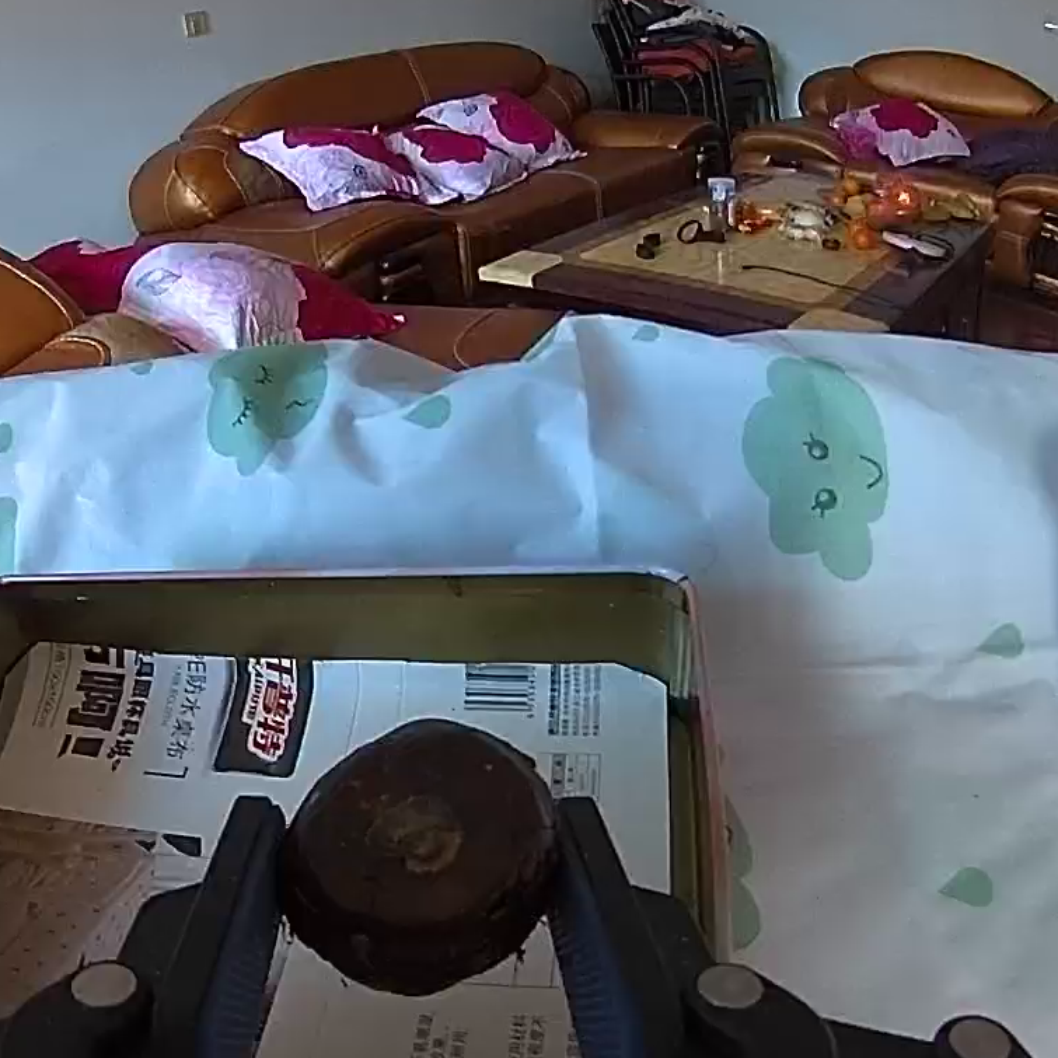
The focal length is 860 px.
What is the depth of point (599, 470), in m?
0.23
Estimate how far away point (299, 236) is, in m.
1.97
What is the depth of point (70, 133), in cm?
218.6
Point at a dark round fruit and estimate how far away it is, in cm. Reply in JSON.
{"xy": [419, 876], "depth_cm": 10.1}
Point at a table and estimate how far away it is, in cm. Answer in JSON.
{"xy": [889, 533], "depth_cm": 21.7}
